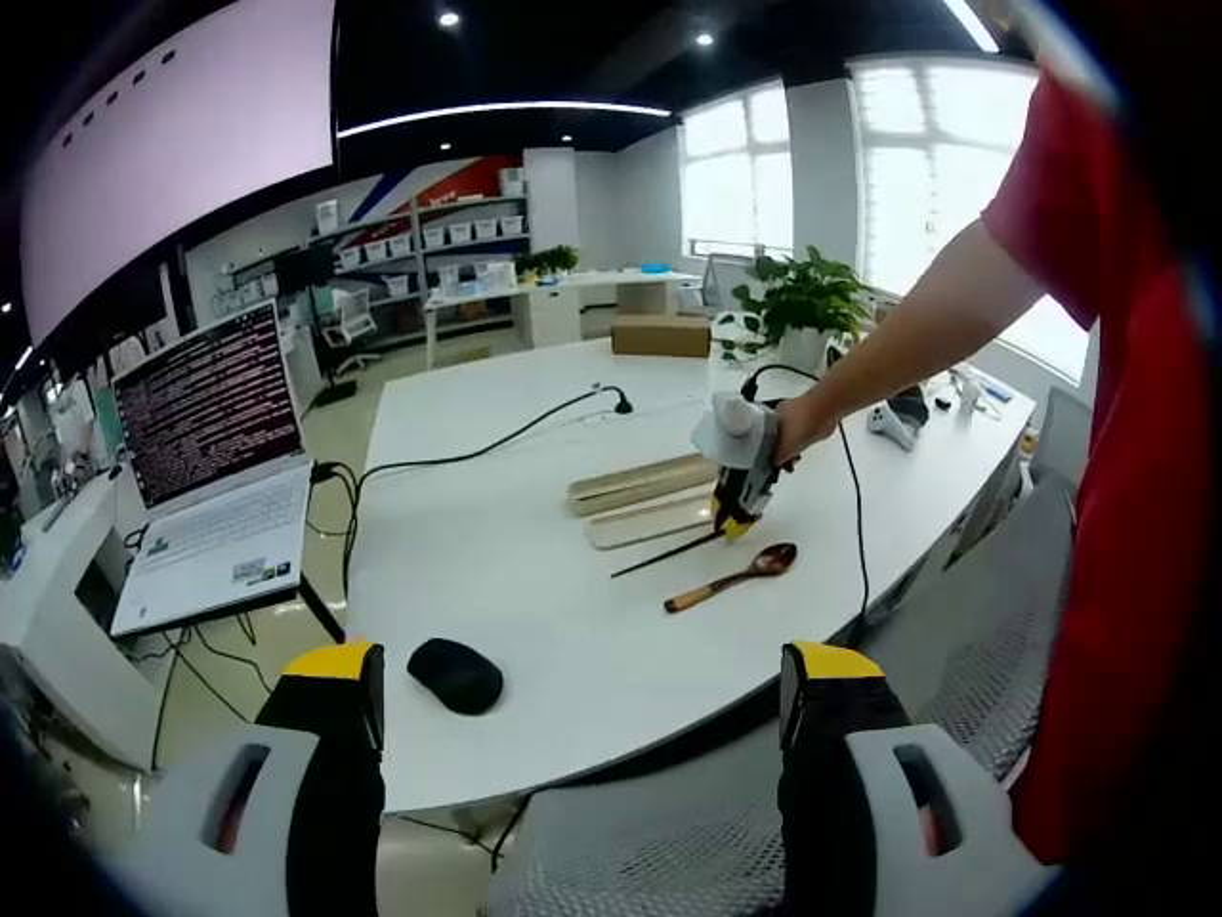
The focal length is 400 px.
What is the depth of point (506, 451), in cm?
73.0
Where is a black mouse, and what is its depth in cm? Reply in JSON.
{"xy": [447, 667], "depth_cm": 33.7}
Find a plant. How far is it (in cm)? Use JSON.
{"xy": [808, 295], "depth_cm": 96.5}
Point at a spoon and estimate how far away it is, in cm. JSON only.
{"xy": [774, 558], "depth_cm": 44.7}
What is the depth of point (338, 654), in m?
0.084
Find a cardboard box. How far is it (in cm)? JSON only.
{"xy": [646, 335], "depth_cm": 111.5}
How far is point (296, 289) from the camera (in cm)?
295.6
